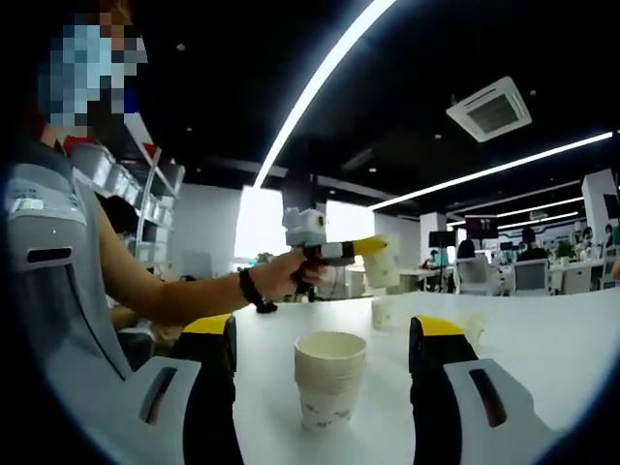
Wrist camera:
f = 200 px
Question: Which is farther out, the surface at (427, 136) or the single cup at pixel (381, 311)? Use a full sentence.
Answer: Of the pair the surface at (427, 136) and the single cup at pixel (381, 311), the one farther out is the surface at (427, 136).

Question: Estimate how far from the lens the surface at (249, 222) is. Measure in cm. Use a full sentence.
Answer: The z-distance from the camera to the surface at (249, 222) is 505.0 cm.

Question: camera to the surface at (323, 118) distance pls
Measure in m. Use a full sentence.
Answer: The surface at (323, 118) is at a depth of 2.620 m.

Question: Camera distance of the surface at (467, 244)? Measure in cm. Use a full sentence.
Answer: In camera coordinates, the surface at (467, 244) has a depth of 174.4 cm.

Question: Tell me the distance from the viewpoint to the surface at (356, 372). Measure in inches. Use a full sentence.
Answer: From the lens, the surface at (356, 372) is about 5.6 in away.

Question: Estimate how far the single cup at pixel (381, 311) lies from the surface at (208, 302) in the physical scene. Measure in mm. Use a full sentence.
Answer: Going straight from the surface at (208, 302) to the single cup at pixel (381, 311) covers 455 mm.

